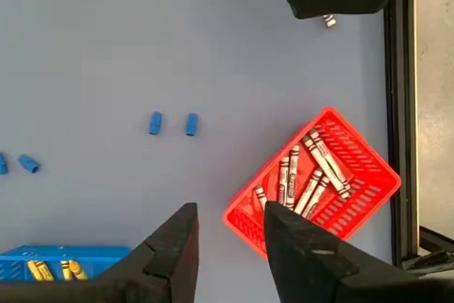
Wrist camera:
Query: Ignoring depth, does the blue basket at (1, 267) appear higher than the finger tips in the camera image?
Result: no
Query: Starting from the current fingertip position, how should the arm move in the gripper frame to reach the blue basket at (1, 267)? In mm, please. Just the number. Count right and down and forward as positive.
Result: (-221, +155, +168)
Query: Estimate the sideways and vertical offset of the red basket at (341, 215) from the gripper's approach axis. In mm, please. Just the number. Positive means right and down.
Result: (+142, +111)
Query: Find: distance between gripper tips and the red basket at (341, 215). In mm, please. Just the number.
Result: 270
